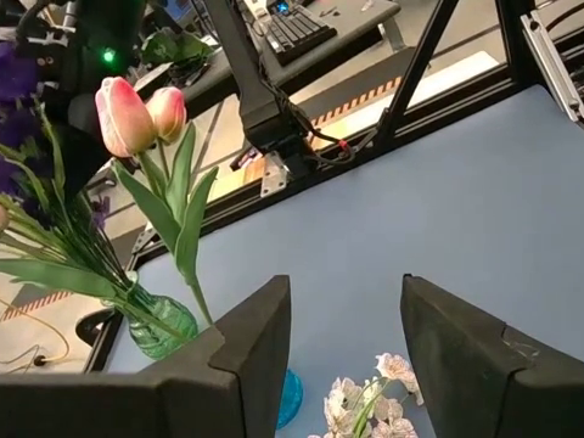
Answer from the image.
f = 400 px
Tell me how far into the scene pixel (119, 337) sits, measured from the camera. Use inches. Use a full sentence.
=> Pixel (119, 337) sits 25.0 in from the camera.
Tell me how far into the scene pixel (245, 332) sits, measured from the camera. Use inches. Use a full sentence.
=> Pixel (245, 332) sits 2.8 in from the camera.
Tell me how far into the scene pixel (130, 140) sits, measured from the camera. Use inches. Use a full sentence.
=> Pixel (130, 140) sits 9.5 in from the camera.
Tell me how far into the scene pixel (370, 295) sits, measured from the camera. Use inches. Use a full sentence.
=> Pixel (370, 295) sits 17.4 in from the camera.
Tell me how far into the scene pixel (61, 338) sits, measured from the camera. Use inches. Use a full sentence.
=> Pixel (61, 338) sits 97.3 in from the camera.
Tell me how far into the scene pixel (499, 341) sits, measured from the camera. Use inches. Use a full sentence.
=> Pixel (499, 341) sits 2.6 in from the camera.
